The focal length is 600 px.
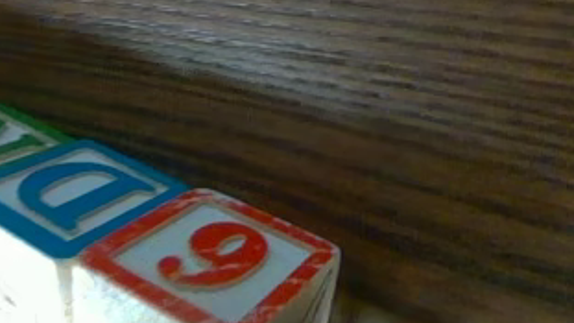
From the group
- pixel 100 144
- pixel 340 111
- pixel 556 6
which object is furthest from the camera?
pixel 100 144

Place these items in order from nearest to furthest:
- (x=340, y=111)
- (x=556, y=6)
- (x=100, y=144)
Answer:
1. (x=556, y=6)
2. (x=340, y=111)
3. (x=100, y=144)

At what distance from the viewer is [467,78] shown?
0.079 m

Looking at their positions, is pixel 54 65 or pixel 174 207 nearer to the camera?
pixel 174 207

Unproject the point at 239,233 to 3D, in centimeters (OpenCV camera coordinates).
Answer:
(-0.7, 1.1, 9.5)

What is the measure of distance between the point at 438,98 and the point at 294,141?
2.6 centimetres

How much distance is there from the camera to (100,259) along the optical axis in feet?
0.290

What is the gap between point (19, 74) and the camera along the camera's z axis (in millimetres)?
131

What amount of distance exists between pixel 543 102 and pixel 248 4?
4.6cm

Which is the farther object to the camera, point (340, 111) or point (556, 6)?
point (340, 111)

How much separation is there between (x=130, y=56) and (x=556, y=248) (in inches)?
3.11

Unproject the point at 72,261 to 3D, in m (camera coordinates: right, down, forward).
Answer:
(-0.031, 0.015, 0.089)

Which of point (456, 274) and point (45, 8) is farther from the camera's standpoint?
point (45, 8)

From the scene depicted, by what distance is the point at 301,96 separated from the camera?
3.68 inches

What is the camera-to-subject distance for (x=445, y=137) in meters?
0.082

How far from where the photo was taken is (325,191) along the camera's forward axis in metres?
0.097

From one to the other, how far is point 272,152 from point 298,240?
16mm

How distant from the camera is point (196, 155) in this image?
0.361 feet

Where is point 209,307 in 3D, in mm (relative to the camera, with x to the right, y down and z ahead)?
(-10, 20, 81)

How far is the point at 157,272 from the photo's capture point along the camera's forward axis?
8.7 centimetres

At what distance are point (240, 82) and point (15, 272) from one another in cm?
4.6

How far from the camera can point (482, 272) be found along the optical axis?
0.282ft

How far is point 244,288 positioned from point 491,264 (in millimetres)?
36
